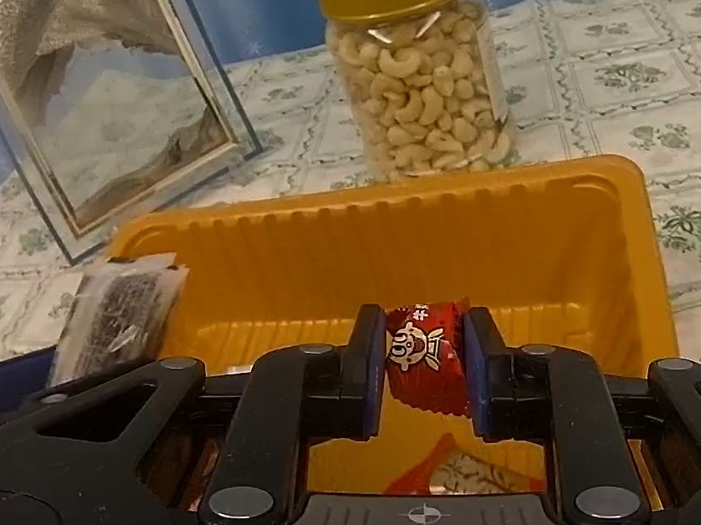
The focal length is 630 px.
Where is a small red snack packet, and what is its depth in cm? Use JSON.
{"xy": [426, 359], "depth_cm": 12.9}
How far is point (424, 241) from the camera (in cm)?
28.4
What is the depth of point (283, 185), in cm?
43.9
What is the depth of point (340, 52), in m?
0.362
